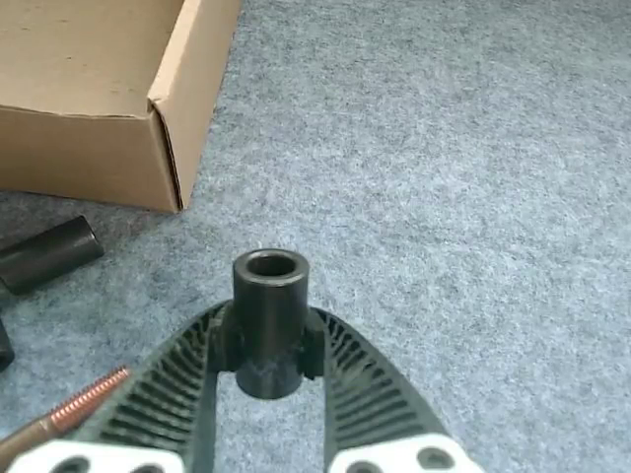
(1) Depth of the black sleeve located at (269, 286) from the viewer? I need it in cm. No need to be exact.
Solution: I'd estimate 10 cm.
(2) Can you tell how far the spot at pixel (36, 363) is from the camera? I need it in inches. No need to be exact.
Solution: The depth is 6 in.
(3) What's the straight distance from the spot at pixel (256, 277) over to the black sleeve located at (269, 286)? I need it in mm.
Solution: ~4 mm
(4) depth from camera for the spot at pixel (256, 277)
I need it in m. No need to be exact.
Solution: Depth: 0.10 m.
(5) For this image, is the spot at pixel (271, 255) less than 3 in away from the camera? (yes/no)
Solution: no
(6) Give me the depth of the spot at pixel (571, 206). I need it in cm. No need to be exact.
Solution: That's 23 cm.
